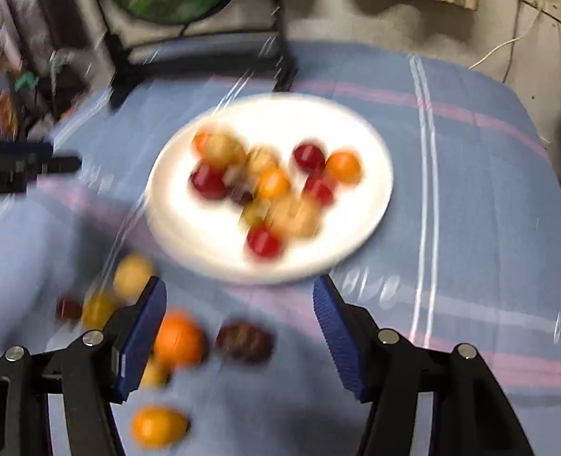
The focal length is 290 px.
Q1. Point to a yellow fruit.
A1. column 159, row 426

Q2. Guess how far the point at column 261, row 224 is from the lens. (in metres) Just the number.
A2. 0.250

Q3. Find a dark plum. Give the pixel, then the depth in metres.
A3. column 245, row 341, 0.200m

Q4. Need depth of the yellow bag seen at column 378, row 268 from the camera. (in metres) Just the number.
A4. can't see any yellow bag

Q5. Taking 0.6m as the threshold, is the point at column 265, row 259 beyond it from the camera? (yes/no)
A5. no

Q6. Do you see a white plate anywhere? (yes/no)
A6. yes

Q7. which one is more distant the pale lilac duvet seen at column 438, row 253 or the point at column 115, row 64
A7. no pale lilac duvet in view

